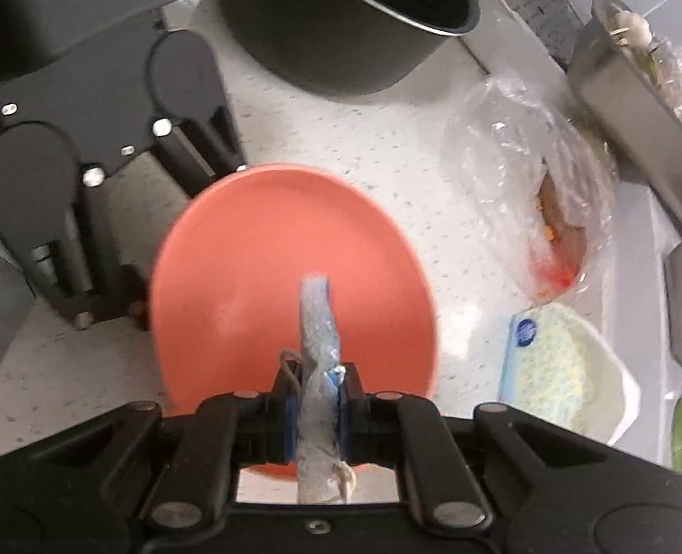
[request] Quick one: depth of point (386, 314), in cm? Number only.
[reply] 24.7
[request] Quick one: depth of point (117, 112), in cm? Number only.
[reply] 16.8
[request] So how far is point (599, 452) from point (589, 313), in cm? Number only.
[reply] 41.2
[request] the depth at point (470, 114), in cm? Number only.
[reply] 39.6
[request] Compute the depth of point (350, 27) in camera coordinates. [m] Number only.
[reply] 0.278
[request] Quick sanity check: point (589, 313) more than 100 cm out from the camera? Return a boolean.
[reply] False
